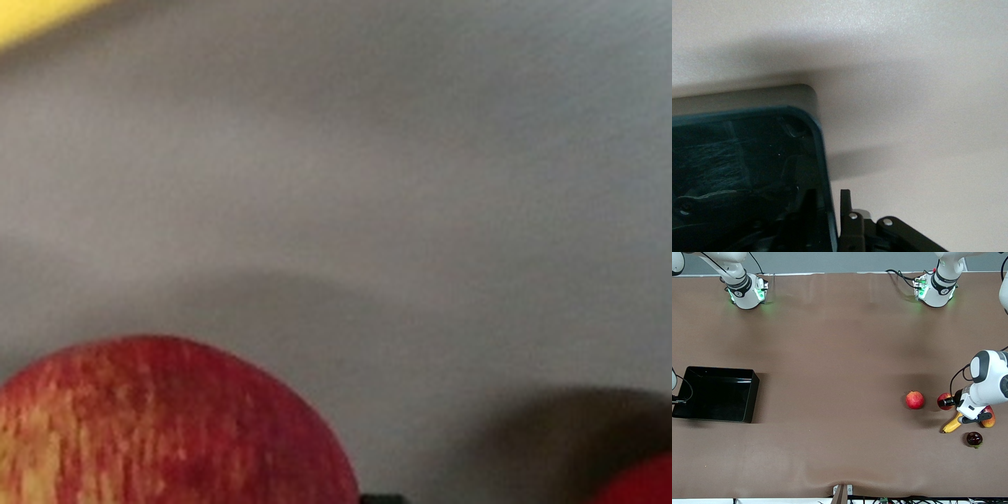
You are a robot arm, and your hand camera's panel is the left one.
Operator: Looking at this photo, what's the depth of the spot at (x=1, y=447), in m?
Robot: Maybe 0.134 m.
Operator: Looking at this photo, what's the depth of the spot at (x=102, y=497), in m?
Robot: Maybe 0.129 m.
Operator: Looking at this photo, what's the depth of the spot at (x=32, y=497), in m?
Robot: Maybe 0.128 m.
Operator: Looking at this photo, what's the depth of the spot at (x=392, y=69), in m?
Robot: Maybe 0.209 m.
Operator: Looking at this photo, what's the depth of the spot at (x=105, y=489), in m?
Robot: Maybe 0.129 m.
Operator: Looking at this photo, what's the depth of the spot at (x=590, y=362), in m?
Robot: Maybe 0.239 m.
